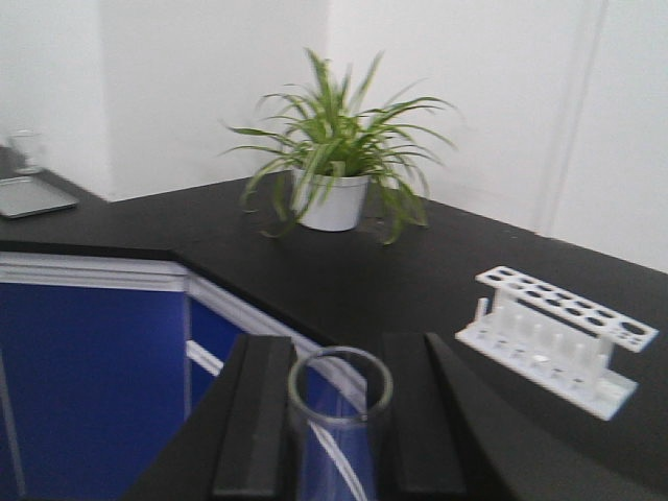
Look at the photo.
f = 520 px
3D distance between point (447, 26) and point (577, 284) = 27.8 inches
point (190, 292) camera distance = 40.3 inches
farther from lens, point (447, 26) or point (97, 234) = point (447, 26)
